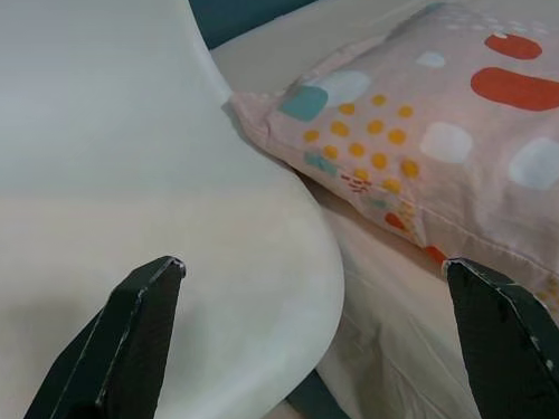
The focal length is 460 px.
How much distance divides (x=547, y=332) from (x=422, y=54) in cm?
39.0

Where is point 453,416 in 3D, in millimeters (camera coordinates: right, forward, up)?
(154, 399, -184)

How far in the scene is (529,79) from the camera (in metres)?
0.373

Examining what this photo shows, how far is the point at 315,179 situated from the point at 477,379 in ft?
1.184

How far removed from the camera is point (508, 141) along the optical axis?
34.3cm

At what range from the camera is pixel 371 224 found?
1.481 feet

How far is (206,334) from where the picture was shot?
0.363 m

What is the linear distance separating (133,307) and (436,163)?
32.1 cm

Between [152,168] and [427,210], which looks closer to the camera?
[427,210]

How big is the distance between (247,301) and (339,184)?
13.4cm

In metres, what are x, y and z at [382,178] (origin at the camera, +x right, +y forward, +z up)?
(0.088, 0.388, 0.027)

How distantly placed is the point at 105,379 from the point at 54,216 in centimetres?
39.2

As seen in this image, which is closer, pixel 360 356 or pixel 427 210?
pixel 427 210

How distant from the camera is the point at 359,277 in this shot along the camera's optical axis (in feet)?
1.435

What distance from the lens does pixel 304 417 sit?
0.767 meters

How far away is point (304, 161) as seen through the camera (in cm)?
43.3

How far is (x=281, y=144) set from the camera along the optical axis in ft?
1.452

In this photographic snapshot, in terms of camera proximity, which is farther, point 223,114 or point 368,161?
point 223,114

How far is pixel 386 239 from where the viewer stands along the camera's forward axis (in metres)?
0.444

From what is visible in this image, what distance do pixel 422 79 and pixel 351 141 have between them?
81 millimetres

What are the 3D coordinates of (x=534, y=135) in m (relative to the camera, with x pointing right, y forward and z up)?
(0.192, 0.339, 0.055)
